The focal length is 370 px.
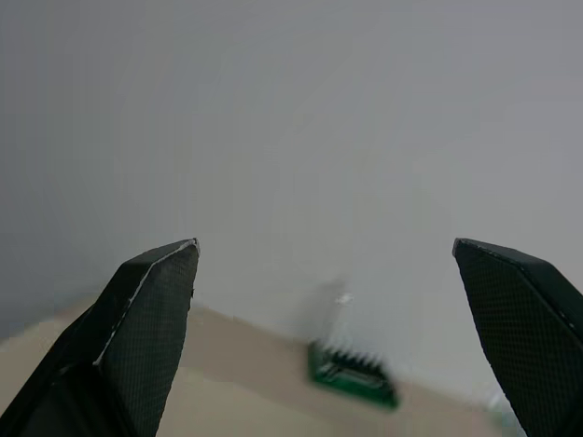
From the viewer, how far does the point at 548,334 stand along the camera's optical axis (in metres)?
0.06

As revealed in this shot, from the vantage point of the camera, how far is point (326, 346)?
0.70 m

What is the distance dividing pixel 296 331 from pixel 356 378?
146mm

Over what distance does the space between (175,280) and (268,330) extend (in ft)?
2.16

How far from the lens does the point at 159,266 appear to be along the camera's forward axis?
0.08 m

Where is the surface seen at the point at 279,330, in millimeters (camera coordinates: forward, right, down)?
(710, -23, 216)

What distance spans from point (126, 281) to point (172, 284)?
0.01m

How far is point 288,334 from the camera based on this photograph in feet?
2.33

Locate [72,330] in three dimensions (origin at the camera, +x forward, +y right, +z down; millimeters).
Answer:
(60, -36, 19)

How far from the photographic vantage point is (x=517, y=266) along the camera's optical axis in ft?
0.24

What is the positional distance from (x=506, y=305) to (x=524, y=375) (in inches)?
0.55

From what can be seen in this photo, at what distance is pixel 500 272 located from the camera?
8.0cm

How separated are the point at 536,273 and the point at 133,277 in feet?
0.26

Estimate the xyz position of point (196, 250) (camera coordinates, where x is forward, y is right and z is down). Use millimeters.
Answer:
(104, -27, 9)

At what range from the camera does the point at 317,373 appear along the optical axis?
1.973 ft

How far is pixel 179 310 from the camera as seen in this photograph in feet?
0.29

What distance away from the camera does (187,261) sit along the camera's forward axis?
0.312 feet
